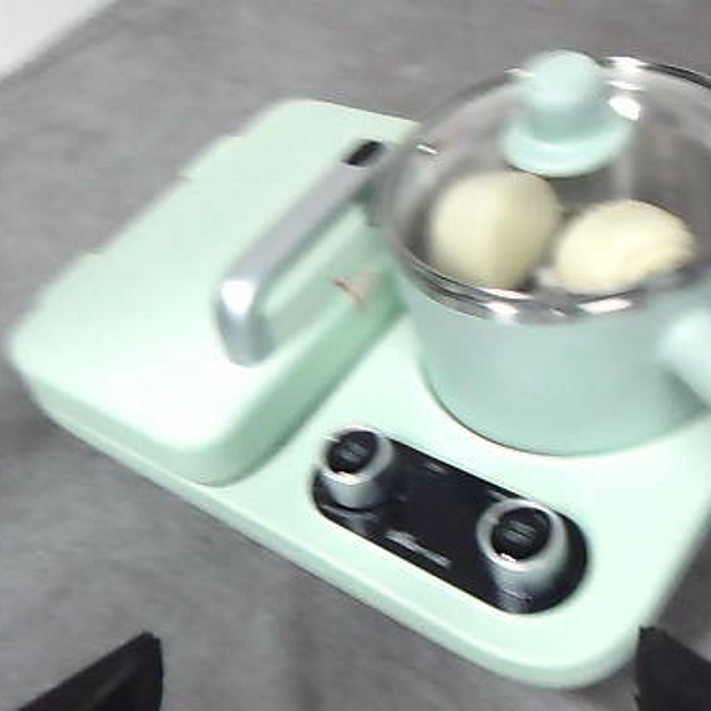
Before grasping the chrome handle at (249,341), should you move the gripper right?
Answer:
No.
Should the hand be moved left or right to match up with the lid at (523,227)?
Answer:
That's right.
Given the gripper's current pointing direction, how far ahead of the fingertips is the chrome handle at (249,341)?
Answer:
About 11.1 inches along the axis.
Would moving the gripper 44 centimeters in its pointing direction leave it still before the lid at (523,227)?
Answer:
No.
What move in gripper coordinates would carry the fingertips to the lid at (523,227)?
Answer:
Move the gripper 2.2 inches to the right, 1.1 inches up and 11.3 inches forward.
